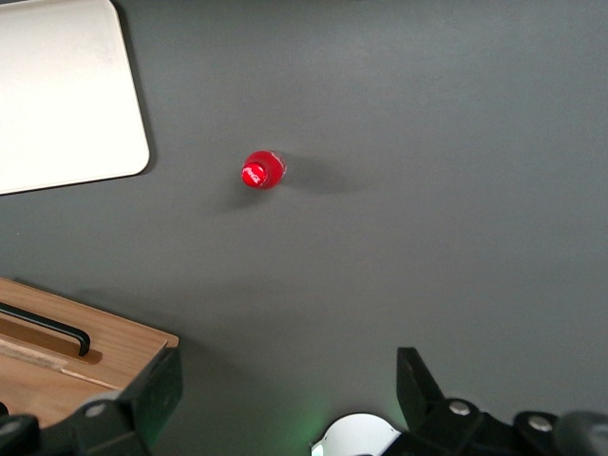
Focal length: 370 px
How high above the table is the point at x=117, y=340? 66mm
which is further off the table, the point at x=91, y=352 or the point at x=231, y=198 the point at x=91, y=352
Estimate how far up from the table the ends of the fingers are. 470mm
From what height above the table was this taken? 610mm
